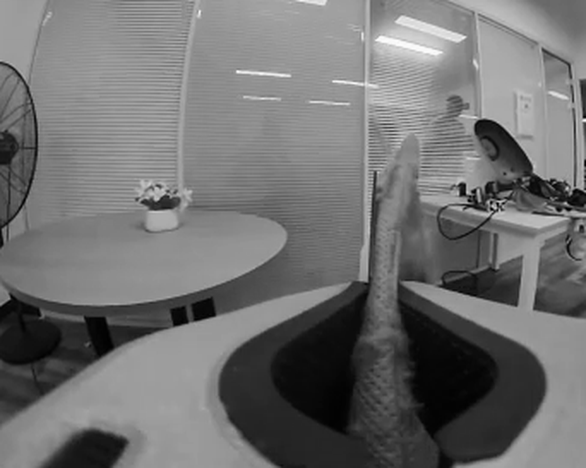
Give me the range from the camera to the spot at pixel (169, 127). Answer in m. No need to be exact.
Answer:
1.4 m
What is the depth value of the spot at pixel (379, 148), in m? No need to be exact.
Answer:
1.6 m
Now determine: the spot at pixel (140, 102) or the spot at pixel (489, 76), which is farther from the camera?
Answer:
the spot at pixel (489, 76)
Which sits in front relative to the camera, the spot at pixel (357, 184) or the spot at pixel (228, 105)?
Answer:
the spot at pixel (228, 105)
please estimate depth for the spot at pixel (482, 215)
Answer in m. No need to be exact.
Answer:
1.0 m
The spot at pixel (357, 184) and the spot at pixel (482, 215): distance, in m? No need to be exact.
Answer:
0.8 m
